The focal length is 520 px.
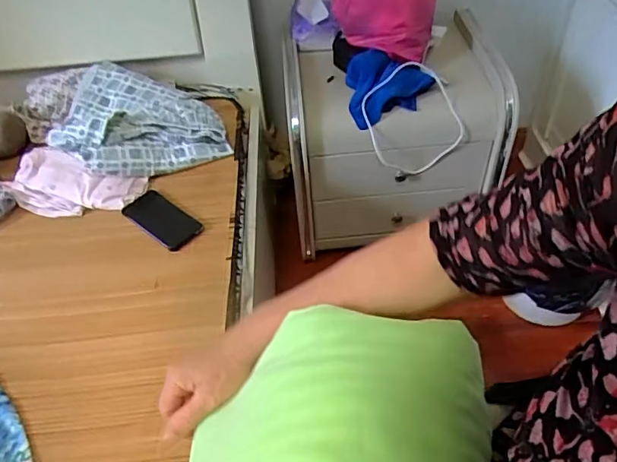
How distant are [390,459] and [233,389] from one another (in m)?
0.184

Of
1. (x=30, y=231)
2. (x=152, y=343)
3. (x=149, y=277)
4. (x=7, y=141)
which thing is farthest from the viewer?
(x=7, y=141)

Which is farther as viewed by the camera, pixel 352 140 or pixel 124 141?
pixel 352 140

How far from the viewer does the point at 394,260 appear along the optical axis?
1.476 ft

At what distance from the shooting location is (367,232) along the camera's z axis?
4.323 ft

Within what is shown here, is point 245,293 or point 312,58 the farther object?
point 312,58

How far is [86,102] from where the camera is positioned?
1.093 metres

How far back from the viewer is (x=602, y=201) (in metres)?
0.274

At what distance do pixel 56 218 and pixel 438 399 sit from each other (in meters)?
0.829

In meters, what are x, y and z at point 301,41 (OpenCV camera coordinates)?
(-0.017, -0.450, 1.234)

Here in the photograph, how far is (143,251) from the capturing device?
2.892 ft

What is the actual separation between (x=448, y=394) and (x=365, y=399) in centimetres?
6.8

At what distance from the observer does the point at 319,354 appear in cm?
39.3

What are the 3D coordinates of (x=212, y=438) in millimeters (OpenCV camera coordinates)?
(-80, 172, 432)

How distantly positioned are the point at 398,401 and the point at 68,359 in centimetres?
57.5

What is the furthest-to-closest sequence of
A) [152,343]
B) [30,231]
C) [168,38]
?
1. [168,38]
2. [30,231]
3. [152,343]

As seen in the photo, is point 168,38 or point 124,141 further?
point 168,38

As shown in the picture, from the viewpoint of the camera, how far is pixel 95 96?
109.4 cm

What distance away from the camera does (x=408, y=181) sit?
118.0 cm

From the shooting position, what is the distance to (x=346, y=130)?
1.103 m

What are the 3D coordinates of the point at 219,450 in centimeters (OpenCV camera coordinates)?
(-6.9, 16.9, 40.0)

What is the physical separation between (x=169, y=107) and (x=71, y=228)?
0.302 metres

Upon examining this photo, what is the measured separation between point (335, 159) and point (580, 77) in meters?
0.678
